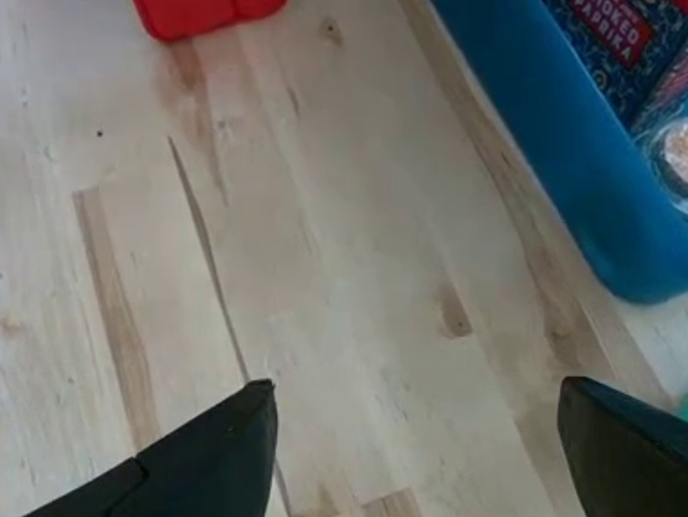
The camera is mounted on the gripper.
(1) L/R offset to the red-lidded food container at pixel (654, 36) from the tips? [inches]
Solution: Right by 3.3 inches
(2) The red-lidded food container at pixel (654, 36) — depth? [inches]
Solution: Approximately 7.9 inches
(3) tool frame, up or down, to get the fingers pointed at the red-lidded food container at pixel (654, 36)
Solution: Up
